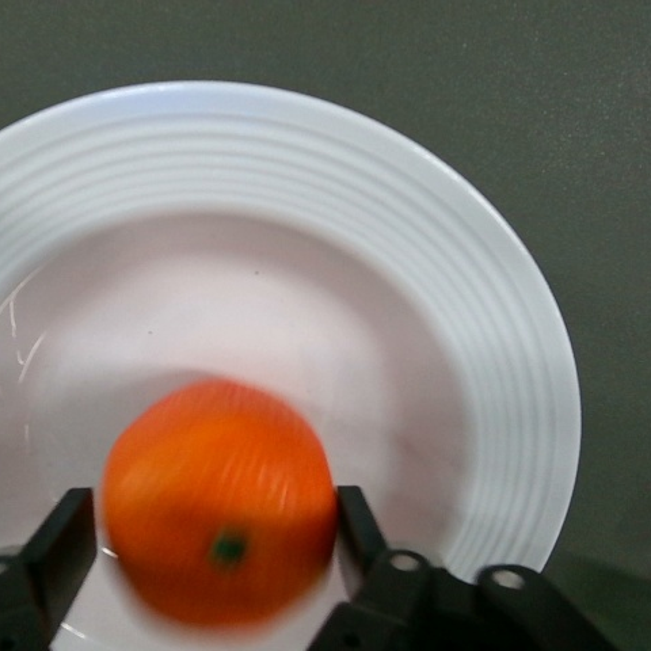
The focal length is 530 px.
Q: to reach the plate seen at [141, 240] do the jaws go right?
A: no
Q: How far am I from the orange seen at [216, 505], measured at the fingertips?
A: Something like 1.7 inches.
Q: So how far away from us is the plate seen at [141, 240] in this picture?
A: I'd estimate 6.1 inches.
Q: In the gripper's camera frame: up or down to point at the plate seen at [141, 240]?
A: It has to go up to point at the plate seen at [141, 240].
